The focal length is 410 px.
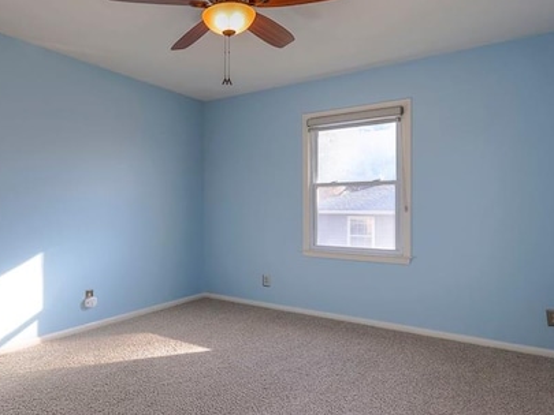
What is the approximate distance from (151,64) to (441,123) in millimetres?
2602

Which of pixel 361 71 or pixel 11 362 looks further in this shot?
pixel 361 71

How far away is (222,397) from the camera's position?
2.41 m

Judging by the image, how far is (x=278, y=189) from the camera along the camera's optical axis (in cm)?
452

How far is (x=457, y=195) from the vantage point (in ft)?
12.1

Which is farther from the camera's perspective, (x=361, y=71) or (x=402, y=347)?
(x=361, y=71)

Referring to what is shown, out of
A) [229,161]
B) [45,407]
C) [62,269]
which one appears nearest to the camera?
[45,407]

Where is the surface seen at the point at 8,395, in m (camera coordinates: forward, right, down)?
(2.26, -1.61, 1.13)

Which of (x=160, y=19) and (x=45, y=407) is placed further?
(x=160, y=19)

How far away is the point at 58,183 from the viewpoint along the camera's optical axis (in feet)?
10.9

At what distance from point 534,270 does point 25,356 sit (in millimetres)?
3915

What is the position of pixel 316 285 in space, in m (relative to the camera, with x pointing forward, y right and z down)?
(4.31, 0.38, 0.81)

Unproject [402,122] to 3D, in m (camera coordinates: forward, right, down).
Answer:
(3.89, 1.10, -0.77)

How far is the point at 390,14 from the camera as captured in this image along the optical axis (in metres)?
2.90

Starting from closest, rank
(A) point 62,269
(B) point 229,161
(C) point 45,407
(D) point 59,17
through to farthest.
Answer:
(C) point 45,407 → (D) point 59,17 → (A) point 62,269 → (B) point 229,161

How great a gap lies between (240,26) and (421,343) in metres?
2.84

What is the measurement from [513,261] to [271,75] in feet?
8.62

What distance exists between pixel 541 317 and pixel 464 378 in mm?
992

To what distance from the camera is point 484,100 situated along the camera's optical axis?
3591 millimetres

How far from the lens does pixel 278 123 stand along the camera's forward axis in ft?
14.8

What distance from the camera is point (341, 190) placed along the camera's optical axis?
4.24 m

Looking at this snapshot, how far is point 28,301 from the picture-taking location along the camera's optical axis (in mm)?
3064

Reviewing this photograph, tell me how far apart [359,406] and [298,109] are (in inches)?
116
